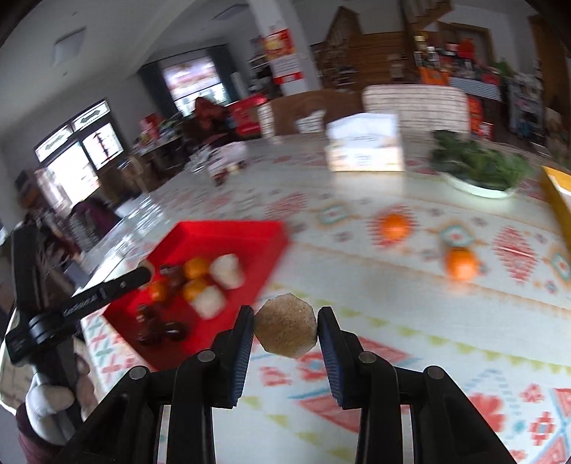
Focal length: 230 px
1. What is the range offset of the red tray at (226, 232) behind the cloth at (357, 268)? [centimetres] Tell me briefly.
11.5 centimetres more distance.
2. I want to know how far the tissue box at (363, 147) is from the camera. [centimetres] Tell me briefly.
About 39.1 centimetres from the camera.
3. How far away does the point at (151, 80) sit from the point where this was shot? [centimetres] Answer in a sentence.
It's 422.1 centimetres away.
